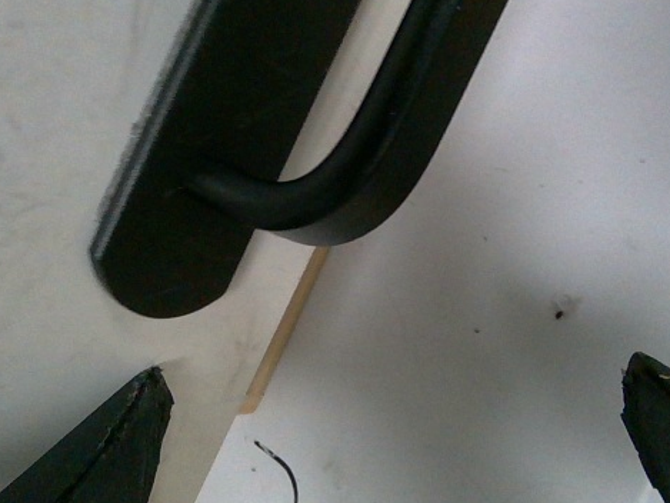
Q1. Judging by depth only, is pixel (562, 343) nearer to the viewer than pixel (137, 282)?
(A) No
(B) Yes
A1. (A) No

Q2. From the camera's point of view, how much farther is pixel (362, 290) than pixel (129, 246)?
(A) 33.6 centimetres
(B) 17.4 centimetres
A2. (B) 17.4 centimetres

Q3. At what distance from the camera does pixel (599, 175) appear?
(A) 84.3 centimetres
(B) 34.0 centimetres
(C) 21.6 centimetres
(D) 53.5 centimetres
A3. (C) 21.6 centimetres

Q4. How far from pixel (362, 290) is pixel (599, 175)?
(A) 17.9 centimetres
(B) 10.8 centimetres
A4. (B) 10.8 centimetres

Q5. Guess how far pixel (520, 469) is from the lens.
(A) 5.6 centimetres
(B) 10.7 centimetres
(C) 20.8 centimetres
A5. (C) 20.8 centimetres

